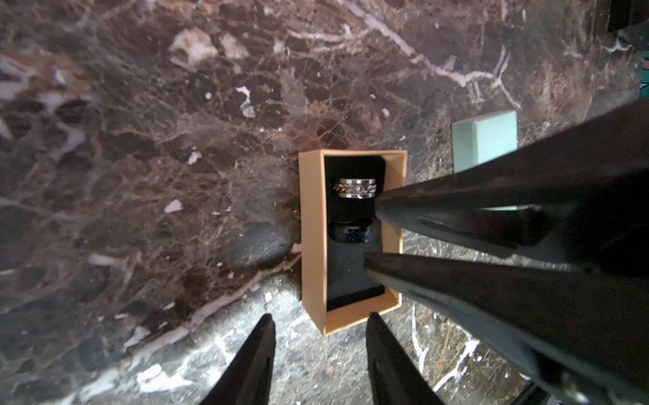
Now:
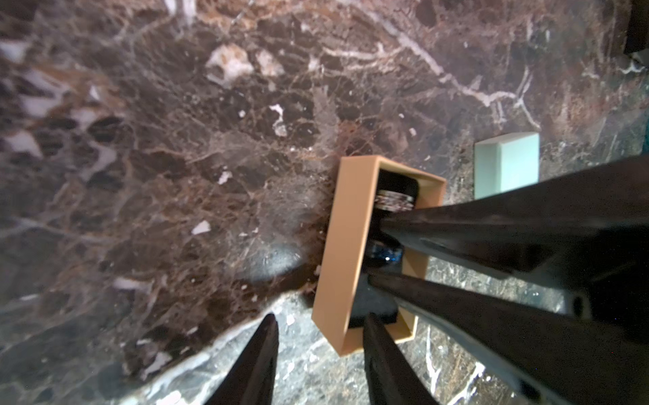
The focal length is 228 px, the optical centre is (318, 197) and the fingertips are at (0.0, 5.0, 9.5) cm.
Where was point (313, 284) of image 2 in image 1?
[290, 262]
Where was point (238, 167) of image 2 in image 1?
[207, 148]
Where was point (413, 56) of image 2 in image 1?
[382, 38]
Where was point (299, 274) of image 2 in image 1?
[275, 252]
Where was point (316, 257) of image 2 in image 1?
[292, 235]
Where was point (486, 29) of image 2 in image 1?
[458, 9]
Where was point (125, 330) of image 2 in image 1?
[102, 305]
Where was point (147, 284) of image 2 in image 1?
[121, 260]
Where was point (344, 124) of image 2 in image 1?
[313, 105]
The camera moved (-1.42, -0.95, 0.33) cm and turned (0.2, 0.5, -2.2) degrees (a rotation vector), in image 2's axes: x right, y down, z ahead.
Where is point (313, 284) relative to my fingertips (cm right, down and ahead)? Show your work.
Same point in image 1: (290, 262)
Lens distortion: small
With the camera's turn undone = (290, 262) rotated by (-0.2, -0.5, 2.2) degrees = (285, 262)
Disparity in x = 285 - 313 = -28 px
Pixels from centre = 285 - 318 = -33 px
Depth = (focal length * move right - pixels from centre * move ahead) / disparity = (228 * (-1.42) - (-33) * 0.33) / (-28) = (-323.76 - (-10.89)) / (-28) = -312.87 / (-28) = 11.2 cm
Right of the camera ~ -0.3 cm
Down from the camera ~ 4.0 cm
From the fingertips = (right, down, depth) - fingertips = (-0.3, 4.0, 11.2) - (0.0, 5.0, 9.5) = (-0.3, -1.0, 1.7) cm
Would closing now pinch that exact spot? no
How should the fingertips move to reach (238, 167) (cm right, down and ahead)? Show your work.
Same point in image 1: (207, 148)
Lens distortion: small
With the camera's turn undone = (207, 148) rotated by (-0.2, -0.5, 2.2) degrees = (207, 144)
Disparity in x = 207 - 238 = -31 px
Pixels from centre = 207 - 318 = -111 px
Depth = (focal length * move right - pixels from centre * move ahead) / disparity = (228 * (-1.42) - (-111) * 0.33) / (-31) = (-323.76 - (-36.63)) / (-31) = -287.13 / (-31) = 9.3 cm
Right of the camera = (x - centre x) * depth / focal length = (238 - 318) * 9.3 / 228 = -3.3 cm
Down from the camera = (y - centre y) * depth / focal length = (167 - 197) * 9.3 / 228 = -1.2 cm
From the fingertips = (right, down, depth) - fingertips = (-3.3, -1.2, 9.3) - (0.0, 5.0, 9.5) = (-3.3, -6.2, -0.2) cm
Would closing now pinch that exact spot? no
